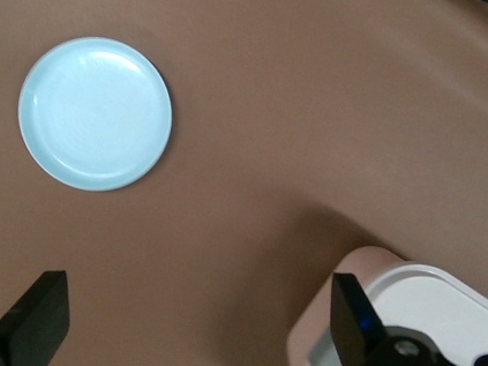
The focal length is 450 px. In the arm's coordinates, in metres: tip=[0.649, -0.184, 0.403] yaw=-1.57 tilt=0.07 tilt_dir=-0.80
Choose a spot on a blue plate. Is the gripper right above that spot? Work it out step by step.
Blue plate: at (95, 113)
Going straight down, the gripper lands at: (203, 165)
Offset right in the image ≈ -0.134 m
Offset up in the image ≈ 0.069 m
Image right, in the arm's axes = (cos(yaw), sin(yaw)) = (cos(-1.57), sin(-1.57)) = (0.001, -1.000)
Image up, in the arm's axes = (-sin(yaw), cos(yaw)) = (1.000, 0.001)
Move = offset right * image right + offset up * image up = -0.134 * (0.001, -1.000) + 0.069 * (1.000, 0.001) = (0.069, 0.134) m
Goal = tip + move = (0.649, -0.184) + (0.069, 0.134) = (0.718, -0.050) m
Distance to move = sqrt(0.069^2 + 0.134^2) = 0.151 m
Lined up (within 0.02 m)? 0.151 >= 0.02, so no
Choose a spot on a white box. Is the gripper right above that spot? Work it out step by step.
White box: at (455, 304)
Going straight down, the gripper lands at: (203, 165)
Offset right in the image ≈ 0.244 m
Offset up in the image ≈ -0.124 m
Image right, in the arm's axes = (cos(yaw), sin(yaw)) = (cos(-1.57), sin(-1.57)) = (0.001, -1.000)
Image up, in the arm's axes = (-sin(yaw), cos(yaw)) = (1.000, 0.001)
Move = offset right * image right + offset up * image up = 0.244 * (0.001, -1.000) + (-0.124) * (1.000, 0.001) = (-0.124, -0.244) m
Goal = tip + move = (0.649, -0.184) + (-0.124, -0.244) = (0.525, -0.428) m
Distance to move = sqrt((-0.124)^2 + (-0.244)^2) = 0.274 m
Lined up (within 0.02 m)? 0.274 >= 0.02, so no
